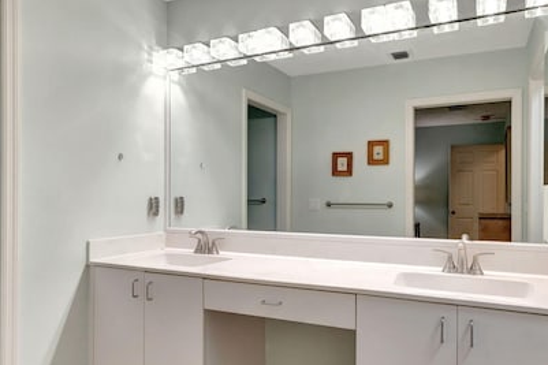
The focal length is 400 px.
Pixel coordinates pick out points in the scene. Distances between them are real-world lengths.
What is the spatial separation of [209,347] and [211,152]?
3.94 ft

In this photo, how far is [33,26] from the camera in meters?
1.92

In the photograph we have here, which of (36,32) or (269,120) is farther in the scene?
(269,120)

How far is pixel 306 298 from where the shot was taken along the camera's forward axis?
1603 millimetres

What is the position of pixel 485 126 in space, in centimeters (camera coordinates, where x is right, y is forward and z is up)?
(98, 179, 26)

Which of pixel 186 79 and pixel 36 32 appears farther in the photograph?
pixel 186 79

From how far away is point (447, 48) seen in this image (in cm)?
188

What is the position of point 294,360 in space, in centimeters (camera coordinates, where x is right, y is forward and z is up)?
(12, 219, -97)

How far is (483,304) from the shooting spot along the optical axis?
1.28m

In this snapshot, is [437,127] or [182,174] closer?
[437,127]

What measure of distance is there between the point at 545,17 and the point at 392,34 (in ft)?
2.15

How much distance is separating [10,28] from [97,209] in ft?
3.08

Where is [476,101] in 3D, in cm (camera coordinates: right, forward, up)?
(95, 182, 38)

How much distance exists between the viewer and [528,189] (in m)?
1.70

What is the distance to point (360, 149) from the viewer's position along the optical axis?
6.90 feet

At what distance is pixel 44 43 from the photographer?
6.45ft

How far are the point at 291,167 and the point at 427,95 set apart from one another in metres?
0.83

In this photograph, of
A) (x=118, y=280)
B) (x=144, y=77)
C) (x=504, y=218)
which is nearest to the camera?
(x=504, y=218)

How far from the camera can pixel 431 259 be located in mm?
1845

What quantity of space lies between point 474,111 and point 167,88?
186 centimetres

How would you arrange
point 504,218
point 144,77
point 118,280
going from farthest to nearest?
point 144,77
point 118,280
point 504,218

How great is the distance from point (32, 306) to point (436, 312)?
177 centimetres

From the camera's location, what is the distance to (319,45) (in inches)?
85.4
